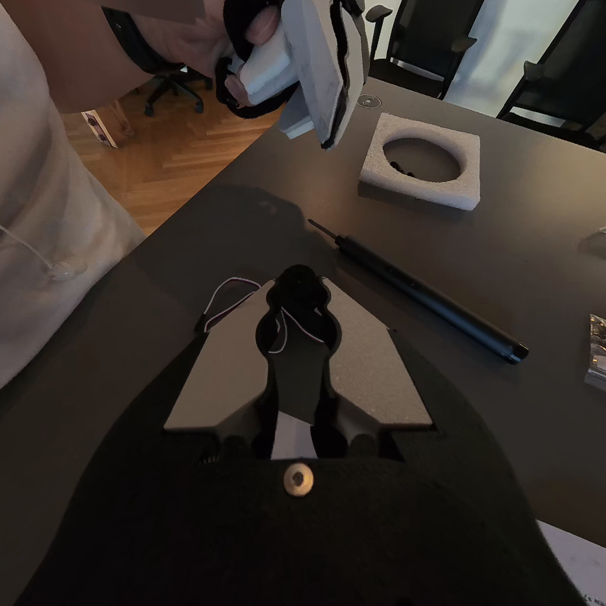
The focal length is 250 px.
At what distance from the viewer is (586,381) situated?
0.594 feet

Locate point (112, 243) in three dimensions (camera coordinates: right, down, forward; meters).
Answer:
(-0.152, -0.047, 0.203)

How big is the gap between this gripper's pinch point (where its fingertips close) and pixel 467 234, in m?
0.19

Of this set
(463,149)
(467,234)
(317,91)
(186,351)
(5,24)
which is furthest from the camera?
(463,149)

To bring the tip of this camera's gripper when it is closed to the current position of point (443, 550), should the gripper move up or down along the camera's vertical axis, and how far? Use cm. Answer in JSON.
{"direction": "down", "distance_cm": 5.4}

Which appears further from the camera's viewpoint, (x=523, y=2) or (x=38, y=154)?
(x=523, y=2)

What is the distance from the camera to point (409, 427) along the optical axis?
0.208 feet

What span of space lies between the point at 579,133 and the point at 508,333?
2208 mm

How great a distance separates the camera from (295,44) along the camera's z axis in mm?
123

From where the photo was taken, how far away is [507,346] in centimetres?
17.6

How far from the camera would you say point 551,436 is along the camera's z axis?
164mm

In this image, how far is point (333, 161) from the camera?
0.28 m

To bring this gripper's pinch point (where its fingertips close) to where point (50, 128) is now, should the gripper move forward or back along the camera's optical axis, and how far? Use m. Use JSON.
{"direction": "forward", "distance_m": 0.021}

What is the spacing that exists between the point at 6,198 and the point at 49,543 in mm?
185

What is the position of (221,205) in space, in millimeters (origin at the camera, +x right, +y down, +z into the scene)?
(-77, -92, 241)

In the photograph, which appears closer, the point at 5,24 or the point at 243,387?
the point at 243,387

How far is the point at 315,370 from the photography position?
17.5 cm

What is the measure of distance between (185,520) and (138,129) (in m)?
2.70

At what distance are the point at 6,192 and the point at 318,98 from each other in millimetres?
177

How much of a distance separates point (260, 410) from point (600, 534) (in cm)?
21.6

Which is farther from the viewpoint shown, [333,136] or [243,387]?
[333,136]

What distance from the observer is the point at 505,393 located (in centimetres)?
17.5

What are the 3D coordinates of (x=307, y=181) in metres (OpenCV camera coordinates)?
(0.005, -0.126, 0.262)

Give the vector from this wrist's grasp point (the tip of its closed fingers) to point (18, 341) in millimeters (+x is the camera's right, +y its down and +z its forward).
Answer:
(-177, 37, 7)

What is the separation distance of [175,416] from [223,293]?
14.1 centimetres

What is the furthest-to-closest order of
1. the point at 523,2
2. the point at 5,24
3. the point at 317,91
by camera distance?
the point at 523,2, the point at 5,24, the point at 317,91

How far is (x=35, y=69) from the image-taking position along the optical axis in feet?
0.53
